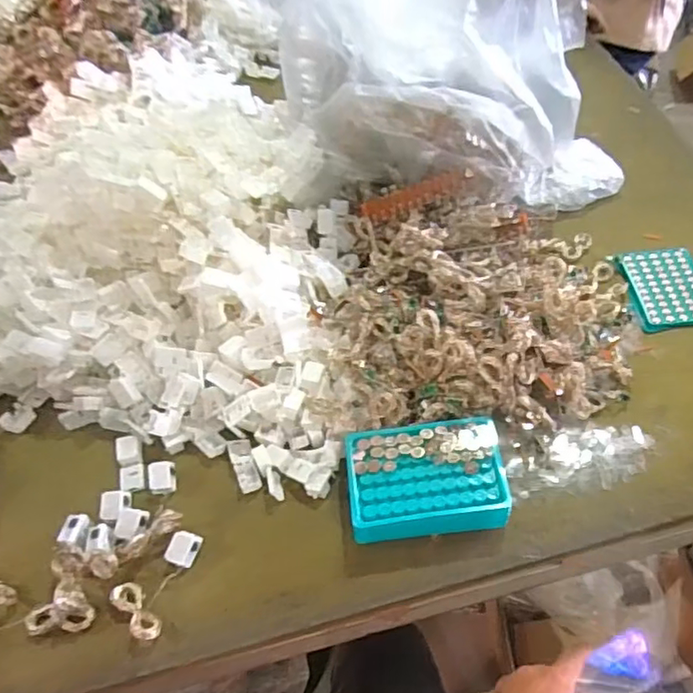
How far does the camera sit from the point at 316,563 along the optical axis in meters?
0.468

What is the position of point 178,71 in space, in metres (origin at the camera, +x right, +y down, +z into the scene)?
(-0.202, -0.340, 0.921)

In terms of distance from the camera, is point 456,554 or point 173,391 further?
point 173,391

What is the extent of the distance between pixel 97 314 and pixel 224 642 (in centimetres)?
32.6

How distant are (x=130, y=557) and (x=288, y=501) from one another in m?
0.128

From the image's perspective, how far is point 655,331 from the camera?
59.5 cm

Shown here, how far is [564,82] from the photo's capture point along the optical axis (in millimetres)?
651

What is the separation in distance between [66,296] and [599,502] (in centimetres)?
51.5

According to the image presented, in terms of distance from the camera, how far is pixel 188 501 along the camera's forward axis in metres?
0.526

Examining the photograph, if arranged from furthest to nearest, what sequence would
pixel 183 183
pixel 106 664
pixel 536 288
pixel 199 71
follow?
pixel 199 71 → pixel 183 183 → pixel 536 288 → pixel 106 664

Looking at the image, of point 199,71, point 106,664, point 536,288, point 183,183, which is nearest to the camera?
point 106,664

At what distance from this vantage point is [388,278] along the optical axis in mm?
634

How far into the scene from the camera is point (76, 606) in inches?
17.89

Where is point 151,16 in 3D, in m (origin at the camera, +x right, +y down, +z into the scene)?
(-0.245, -0.425, 0.978)

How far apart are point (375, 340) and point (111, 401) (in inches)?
9.66

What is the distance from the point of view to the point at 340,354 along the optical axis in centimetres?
55.9

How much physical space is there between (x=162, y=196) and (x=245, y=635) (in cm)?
40.0

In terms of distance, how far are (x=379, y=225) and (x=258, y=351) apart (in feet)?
0.644

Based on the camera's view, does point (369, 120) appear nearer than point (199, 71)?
Yes

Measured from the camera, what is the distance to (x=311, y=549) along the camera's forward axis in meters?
0.478

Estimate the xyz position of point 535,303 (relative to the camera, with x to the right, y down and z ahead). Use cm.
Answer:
(17.8, -3.7, 54.1)

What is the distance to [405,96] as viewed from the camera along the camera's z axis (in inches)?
24.88
